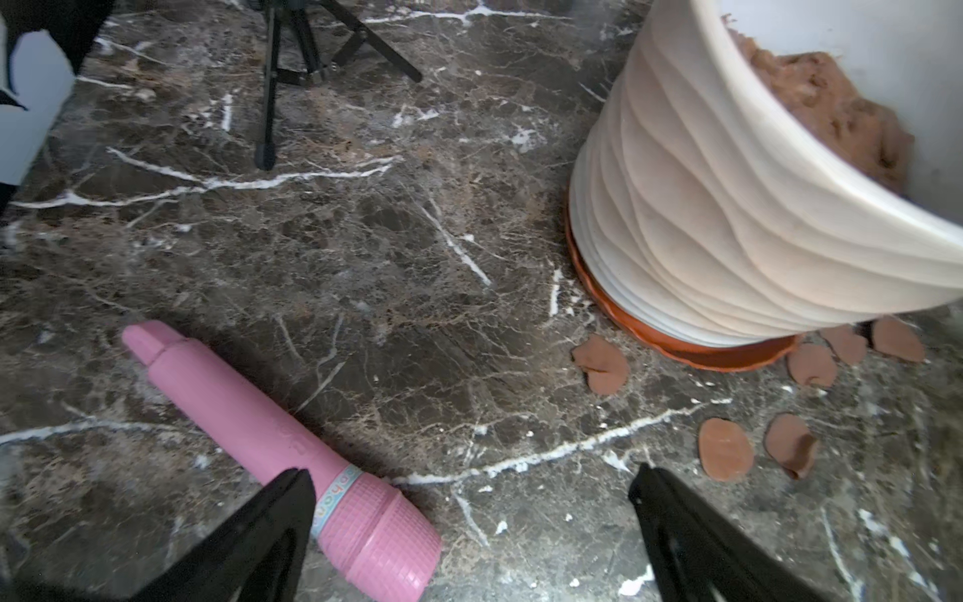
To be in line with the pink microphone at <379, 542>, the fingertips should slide 48mm to the left.
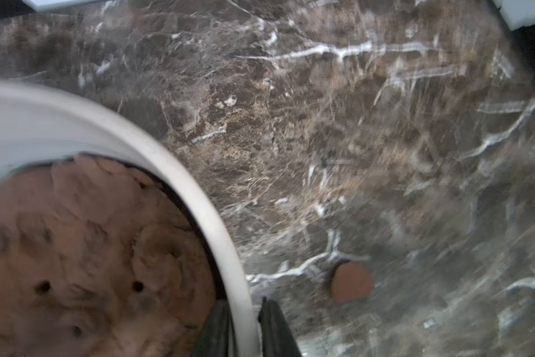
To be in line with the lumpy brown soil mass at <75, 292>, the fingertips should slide 90mm to the left.
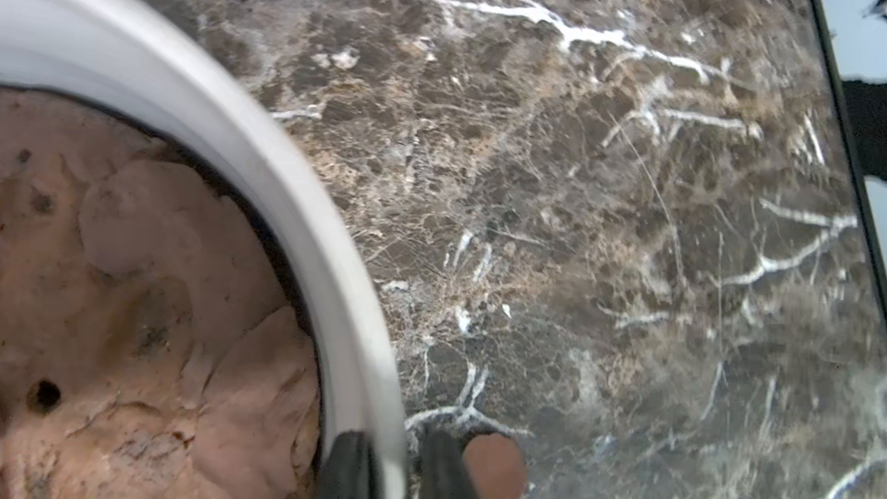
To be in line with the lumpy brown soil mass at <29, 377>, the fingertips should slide 98mm to the left.
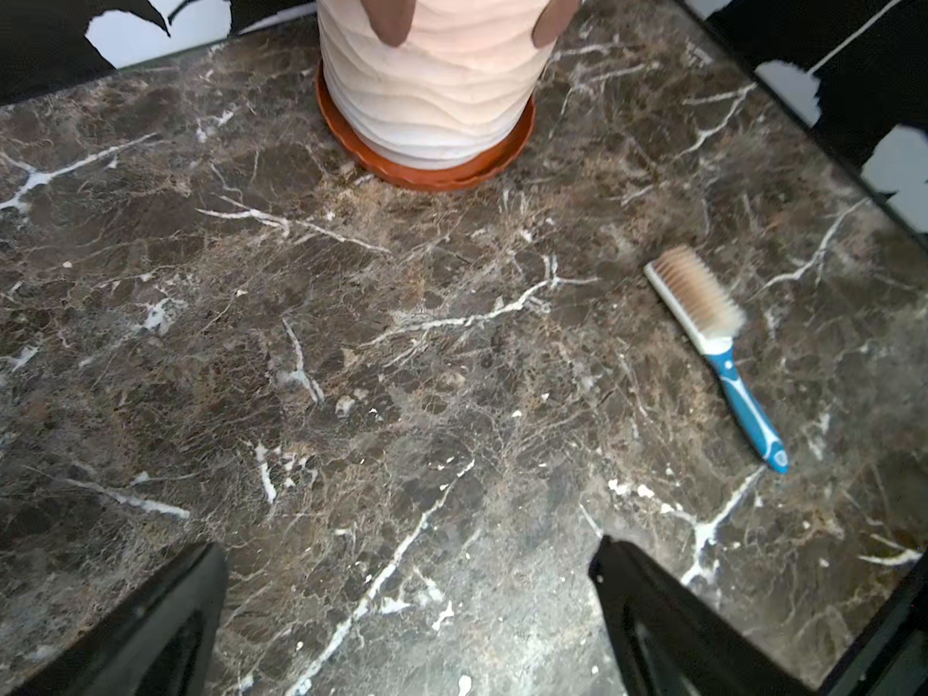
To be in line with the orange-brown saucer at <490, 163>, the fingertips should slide 77mm to the right.
